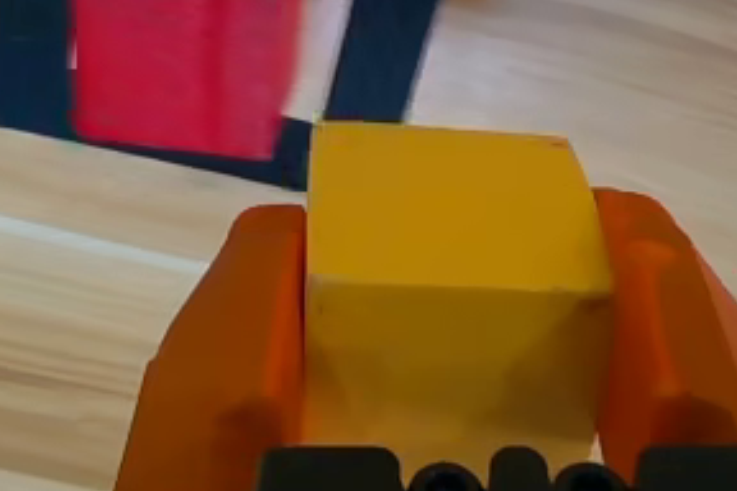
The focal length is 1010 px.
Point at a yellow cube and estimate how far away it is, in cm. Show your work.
Position in the image: (459, 264)
Opposite edges: (308, 298), (610, 305)
Size in the image = sqrt((610 - 308)^2 + (305 - 298)^2) = 302 px
True size: about 3.7 cm
Depth = focal length * true size / size in the image = 1010 * 3.7 / 302 = 12.4 cm
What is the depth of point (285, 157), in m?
0.251
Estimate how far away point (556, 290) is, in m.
0.124
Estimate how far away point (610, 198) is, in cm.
14.0
